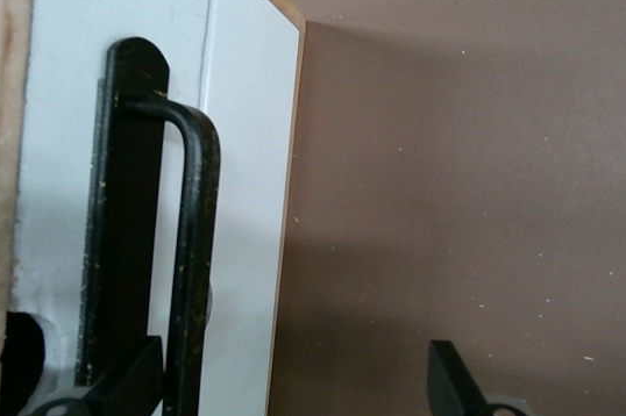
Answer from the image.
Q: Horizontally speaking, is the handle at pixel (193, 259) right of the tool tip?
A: no
